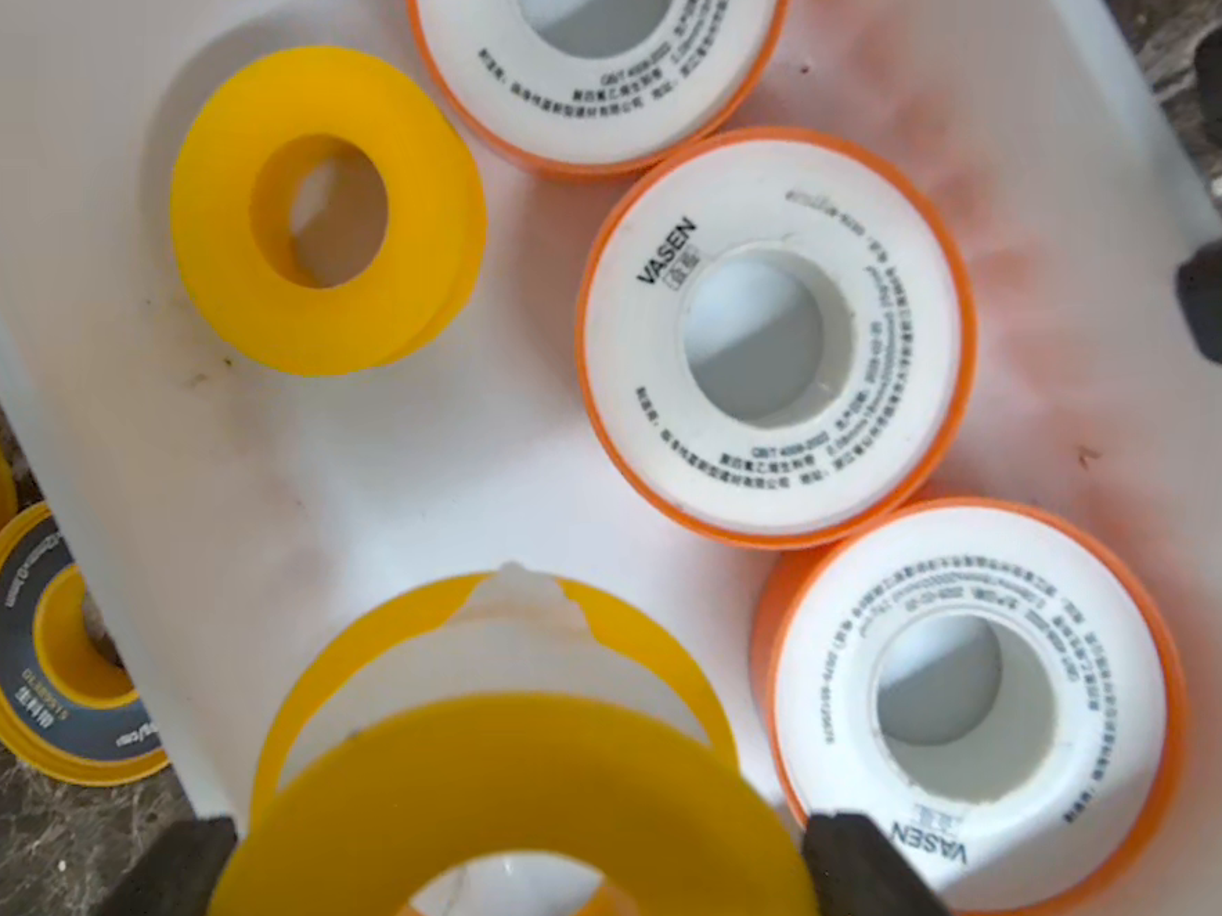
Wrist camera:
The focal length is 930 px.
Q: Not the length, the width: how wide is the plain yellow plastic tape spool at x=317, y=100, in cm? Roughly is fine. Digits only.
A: 6
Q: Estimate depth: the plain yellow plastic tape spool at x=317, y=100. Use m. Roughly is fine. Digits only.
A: 0.17
